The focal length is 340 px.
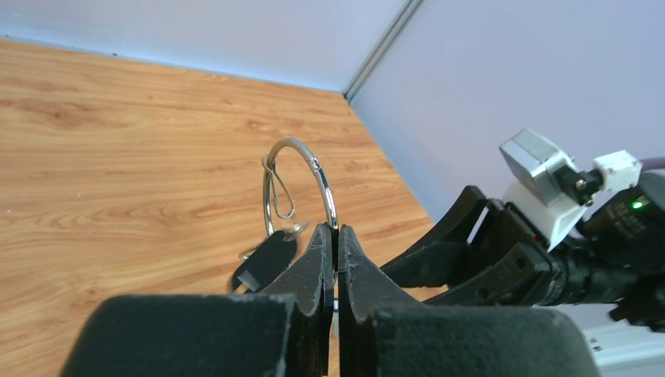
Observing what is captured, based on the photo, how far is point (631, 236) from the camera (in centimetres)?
22.8

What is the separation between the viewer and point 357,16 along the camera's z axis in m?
0.831

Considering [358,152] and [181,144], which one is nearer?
[181,144]

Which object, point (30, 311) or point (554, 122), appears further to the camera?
point (554, 122)

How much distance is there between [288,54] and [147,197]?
51.1 centimetres

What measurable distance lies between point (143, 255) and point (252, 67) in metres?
0.531

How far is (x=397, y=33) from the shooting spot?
91.8 centimetres

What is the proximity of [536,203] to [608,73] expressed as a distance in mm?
584

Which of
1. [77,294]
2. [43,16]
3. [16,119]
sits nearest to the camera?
[77,294]

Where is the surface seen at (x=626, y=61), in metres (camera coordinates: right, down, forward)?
(0.520, -0.236, 0.606)

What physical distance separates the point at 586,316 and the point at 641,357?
28.2cm

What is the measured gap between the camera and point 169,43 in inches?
25.62

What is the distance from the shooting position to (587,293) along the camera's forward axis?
0.246m

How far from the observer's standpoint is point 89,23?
0.557 meters

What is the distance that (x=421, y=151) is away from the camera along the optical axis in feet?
2.990

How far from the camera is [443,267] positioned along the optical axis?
0.294 meters

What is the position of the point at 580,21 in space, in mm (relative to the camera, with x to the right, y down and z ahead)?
(467, -329, 647)
